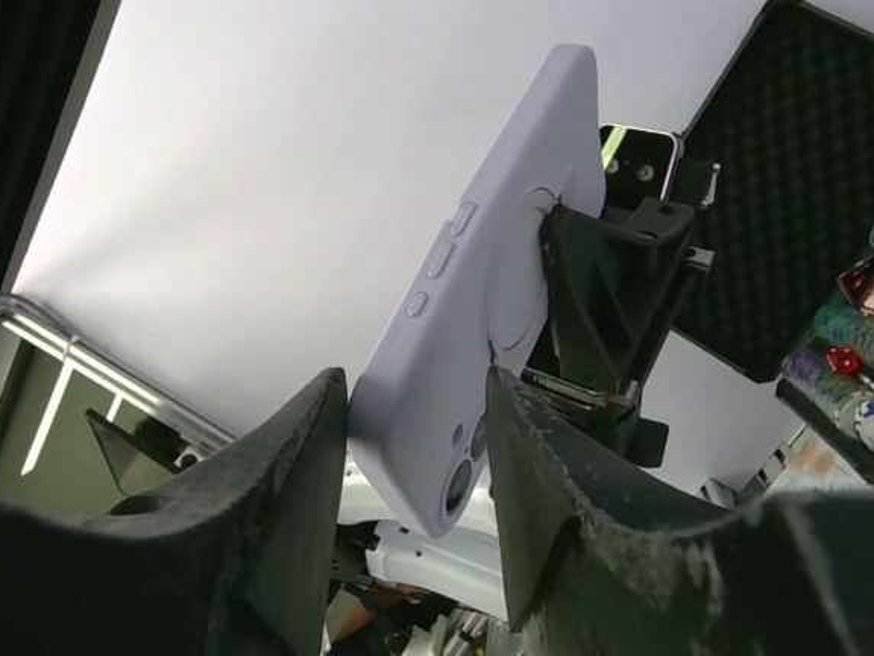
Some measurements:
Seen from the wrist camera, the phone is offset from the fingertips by 11 centimeters right.
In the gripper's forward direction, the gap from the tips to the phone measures 18 centimeters.
